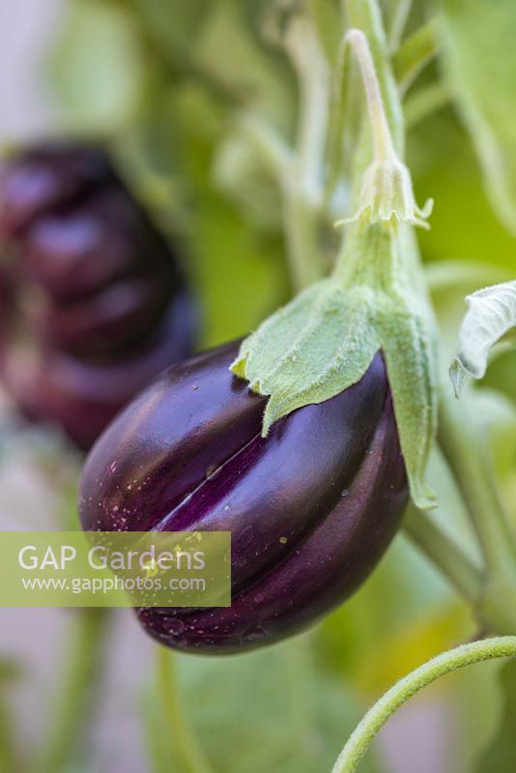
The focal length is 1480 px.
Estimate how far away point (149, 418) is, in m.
0.440
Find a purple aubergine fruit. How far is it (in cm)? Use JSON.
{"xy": [253, 495], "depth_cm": 42.6}
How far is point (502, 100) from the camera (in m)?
0.565
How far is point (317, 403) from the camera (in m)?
0.431
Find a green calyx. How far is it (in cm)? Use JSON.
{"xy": [353, 341], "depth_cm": 44.1}
